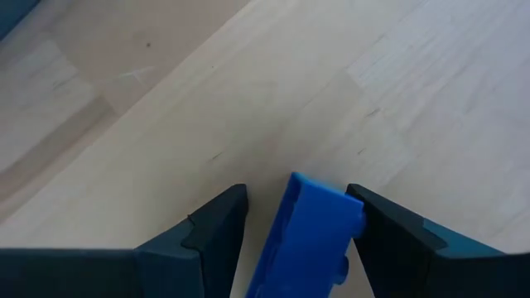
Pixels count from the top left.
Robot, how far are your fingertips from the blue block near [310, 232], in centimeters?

Something like 3.3 centimeters.

